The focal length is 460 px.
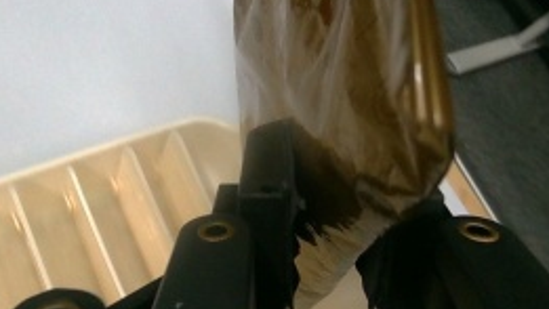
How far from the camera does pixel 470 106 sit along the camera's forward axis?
142.8 cm

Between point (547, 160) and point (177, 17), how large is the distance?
1472mm

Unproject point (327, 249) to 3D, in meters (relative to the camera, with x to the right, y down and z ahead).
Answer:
(0.010, 0.017, 0.085)

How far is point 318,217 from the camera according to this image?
0.08 m

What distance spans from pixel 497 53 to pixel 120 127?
5.007ft

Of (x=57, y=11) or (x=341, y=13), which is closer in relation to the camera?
(x=341, y=13)

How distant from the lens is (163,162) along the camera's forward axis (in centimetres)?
23.0

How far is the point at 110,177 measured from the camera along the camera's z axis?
236 mm

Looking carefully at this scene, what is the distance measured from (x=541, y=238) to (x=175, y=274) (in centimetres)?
149.5

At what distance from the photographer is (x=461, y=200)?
1.191 feet

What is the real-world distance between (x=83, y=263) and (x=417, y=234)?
0.20 m

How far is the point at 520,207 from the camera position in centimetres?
133.5

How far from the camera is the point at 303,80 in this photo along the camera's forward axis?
3.25 inches

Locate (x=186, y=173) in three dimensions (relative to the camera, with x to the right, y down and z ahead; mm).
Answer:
(-43, 9, 223)

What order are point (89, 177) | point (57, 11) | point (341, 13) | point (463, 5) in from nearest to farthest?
point (341, 13) → point (89, 177) → point (57, 11) → point (463, 5)

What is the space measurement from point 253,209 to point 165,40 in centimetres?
27.0

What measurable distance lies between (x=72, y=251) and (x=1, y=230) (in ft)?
0.12

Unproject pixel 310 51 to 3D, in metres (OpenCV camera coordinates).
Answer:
(0.006, -0.018, 0.079)

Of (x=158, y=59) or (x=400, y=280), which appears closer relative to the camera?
(x=400, y=280)

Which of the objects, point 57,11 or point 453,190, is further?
point 453,190

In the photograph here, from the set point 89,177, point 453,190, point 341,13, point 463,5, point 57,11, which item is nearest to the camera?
point 341,13

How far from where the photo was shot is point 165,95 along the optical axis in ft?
0.99

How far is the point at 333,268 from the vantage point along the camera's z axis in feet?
0.29
